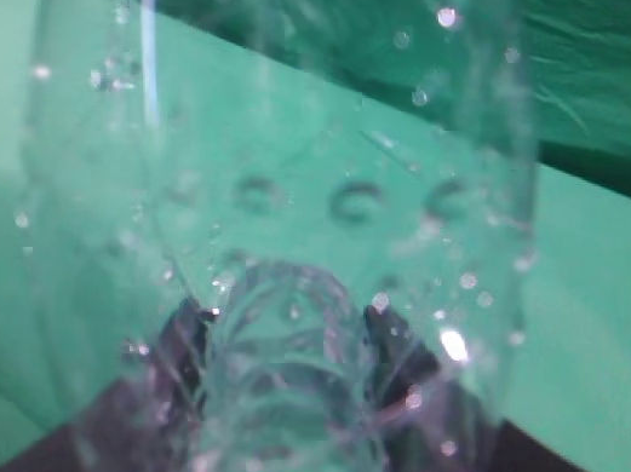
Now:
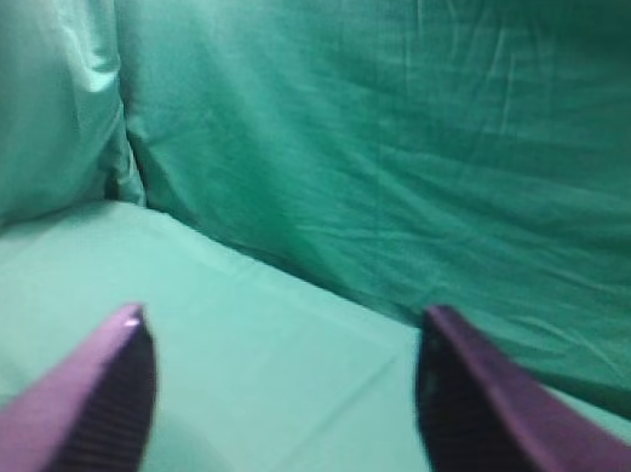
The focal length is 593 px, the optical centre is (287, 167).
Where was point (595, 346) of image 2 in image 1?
[564, 105]
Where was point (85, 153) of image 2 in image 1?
out of view
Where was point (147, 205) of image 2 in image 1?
out of view
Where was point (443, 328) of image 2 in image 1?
on the gripper
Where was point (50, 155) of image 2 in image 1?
out of view
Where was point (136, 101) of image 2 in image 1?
out of view
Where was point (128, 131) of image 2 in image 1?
out of view
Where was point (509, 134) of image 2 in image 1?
out of view
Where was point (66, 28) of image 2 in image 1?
out of view
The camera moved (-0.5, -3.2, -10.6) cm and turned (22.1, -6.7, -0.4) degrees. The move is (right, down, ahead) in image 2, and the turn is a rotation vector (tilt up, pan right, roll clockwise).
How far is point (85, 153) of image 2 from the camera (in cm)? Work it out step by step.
In image 1: out of view, so can't triangulate
Depth ≈ 88.4 cm
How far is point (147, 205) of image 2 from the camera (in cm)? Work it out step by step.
In image 1: out of view, so can't triangulate
Depth ≈ 94.1 cm
